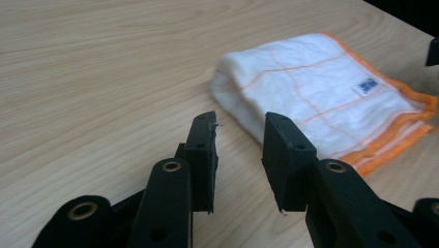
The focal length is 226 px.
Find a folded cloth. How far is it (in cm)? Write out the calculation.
Position in the image: (321, 97)
Endpoints: (217, 65), (427, 131)
Size in pixels = √((427 - 217)² + (131 - 65)²) = 220 px
Physical size ≈ 16.1 cm
Distance from the camera = focal length · physical size / size in pixels = 226 · 16.1 / 220 = 16.5 cm
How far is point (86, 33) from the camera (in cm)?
20.7
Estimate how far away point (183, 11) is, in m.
0.26
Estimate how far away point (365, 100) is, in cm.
17.9
